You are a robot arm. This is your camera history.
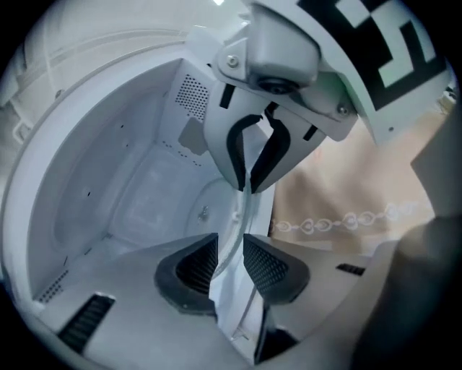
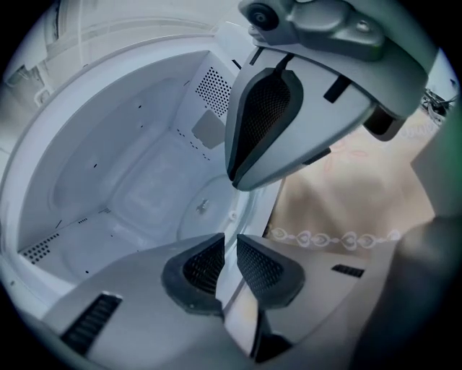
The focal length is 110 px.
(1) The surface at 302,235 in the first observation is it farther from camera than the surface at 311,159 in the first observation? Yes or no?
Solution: no
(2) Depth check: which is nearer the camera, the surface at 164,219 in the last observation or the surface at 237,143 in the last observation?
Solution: surface at 237,143 in the last observation
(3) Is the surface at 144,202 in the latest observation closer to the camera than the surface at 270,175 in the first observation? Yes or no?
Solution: no
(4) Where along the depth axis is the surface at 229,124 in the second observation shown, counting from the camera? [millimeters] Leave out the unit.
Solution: 103
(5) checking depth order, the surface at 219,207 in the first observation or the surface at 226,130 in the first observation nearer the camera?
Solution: surface at 226,130 in the first observation
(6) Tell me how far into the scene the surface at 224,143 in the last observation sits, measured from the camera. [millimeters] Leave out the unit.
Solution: 236
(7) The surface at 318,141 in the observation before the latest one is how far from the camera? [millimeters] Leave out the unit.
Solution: 86
